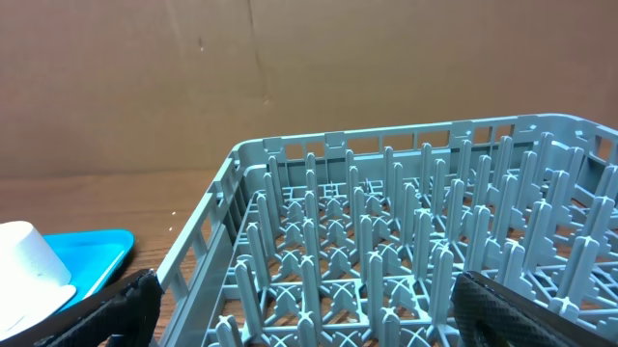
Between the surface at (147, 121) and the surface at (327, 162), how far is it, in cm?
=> 40 cm
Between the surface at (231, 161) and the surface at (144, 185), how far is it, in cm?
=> 36 cm
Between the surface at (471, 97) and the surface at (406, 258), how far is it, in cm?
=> 36 cm
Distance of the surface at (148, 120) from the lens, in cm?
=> 63 cm
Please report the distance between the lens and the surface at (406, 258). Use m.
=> 0.36 m
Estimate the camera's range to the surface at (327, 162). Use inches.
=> 19 in
